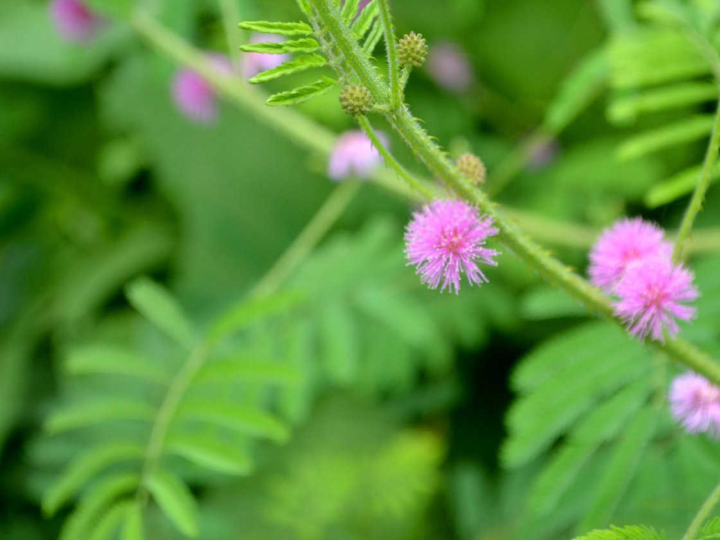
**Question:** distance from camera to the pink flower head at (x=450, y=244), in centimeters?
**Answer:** 22.5 centimeters

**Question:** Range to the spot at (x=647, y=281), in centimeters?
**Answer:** 24.0 centimeters

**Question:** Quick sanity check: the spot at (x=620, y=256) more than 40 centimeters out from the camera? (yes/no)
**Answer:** no

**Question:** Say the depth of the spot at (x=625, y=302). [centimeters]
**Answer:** 23.9 centimeters

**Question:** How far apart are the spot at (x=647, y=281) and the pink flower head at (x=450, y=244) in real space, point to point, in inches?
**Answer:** 1.5 inches

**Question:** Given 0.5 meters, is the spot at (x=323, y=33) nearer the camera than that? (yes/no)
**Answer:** yes

